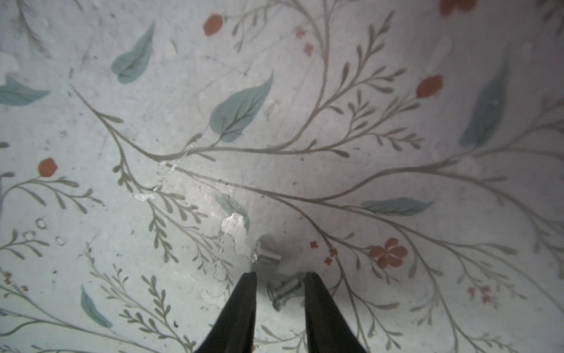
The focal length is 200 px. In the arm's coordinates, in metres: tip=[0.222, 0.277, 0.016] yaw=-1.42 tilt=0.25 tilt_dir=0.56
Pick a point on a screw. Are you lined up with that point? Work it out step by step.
Screw: at (263, 255)
Where the gripper would land: (281, 278)
Gap right in the image ≈ -0.008 m
Gap up in the image ≈ 0.013 m
Image right, in the arm's axes = (cos(yaw), sin(yaw)) = (cos(-1.42), sin(-1.42)) = (0.150, -0.989)
Image up, in the arm's axes = (-sin(yaw), cos(yaw)) = (0.989, 0.150)
Move = gap right × image right + gap up × image up = -0.008 × (0.150, -0.989) + 0.013 × (0.989, 0.150) = (0.012, 0.010) m
Target = tip + move = (0.222, 0.277) + (0.012, 0.010) = (0.234, 0.287) m
Length of the move = √(0.012² + 0.010²) = 0.016 m
Lined up (within 0.02 m)? 0.016 < 0.02, so yes
